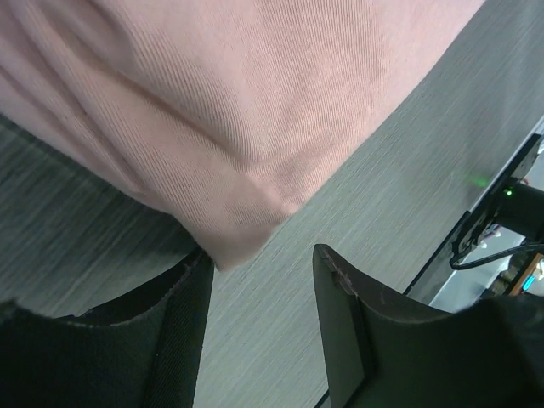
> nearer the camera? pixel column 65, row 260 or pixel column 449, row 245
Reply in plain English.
Of the two, pixel column 65, row 260 and pixel column 449, row 245, the one nearest the camera is pixel column 65, row 260.
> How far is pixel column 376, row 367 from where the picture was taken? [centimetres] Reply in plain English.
Pixel column 376, row 367 is at a depth of 6.4 cm.
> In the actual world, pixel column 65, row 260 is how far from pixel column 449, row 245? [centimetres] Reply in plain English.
The distance separating pixel column 65, row 260 and pixel column 449, row 245 is roughly 43.3 cm.
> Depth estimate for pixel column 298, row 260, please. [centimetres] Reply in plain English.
Pixel column 298, row 260 appears at a camera distance of 20.6 cm.
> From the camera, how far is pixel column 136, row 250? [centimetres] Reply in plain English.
Looking through the camera, pixel column 136, row 250 is about 12.7 cm away.
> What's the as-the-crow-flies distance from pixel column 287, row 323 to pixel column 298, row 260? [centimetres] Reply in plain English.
A straight line from pixel column 287, row 323 to pixel column 298, row 260 would be 5.7 cm long.
